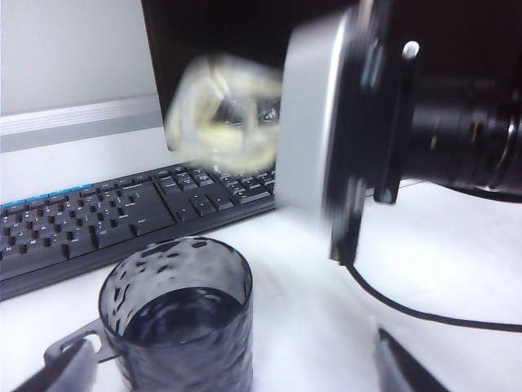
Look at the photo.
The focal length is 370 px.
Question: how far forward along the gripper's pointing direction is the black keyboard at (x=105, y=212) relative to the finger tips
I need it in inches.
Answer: 9.9 in.

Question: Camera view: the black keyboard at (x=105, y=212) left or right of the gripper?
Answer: Left.

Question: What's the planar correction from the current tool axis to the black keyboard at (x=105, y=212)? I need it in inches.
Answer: Left: 6.1 in, down: 4.5 in.

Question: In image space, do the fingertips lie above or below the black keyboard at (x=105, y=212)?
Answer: Below.

